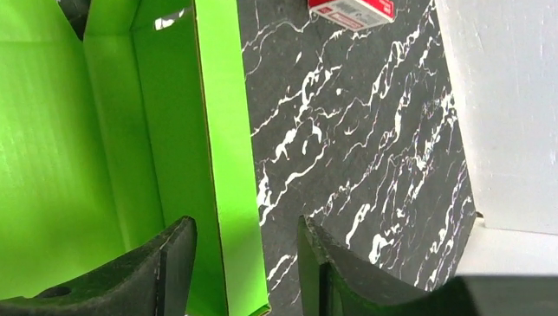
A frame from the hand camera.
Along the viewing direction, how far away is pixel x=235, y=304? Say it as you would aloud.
five inches
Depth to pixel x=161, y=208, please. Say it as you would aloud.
eight inches
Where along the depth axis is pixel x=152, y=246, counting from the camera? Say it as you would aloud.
four inches
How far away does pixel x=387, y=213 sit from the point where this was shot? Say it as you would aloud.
sixteen inches
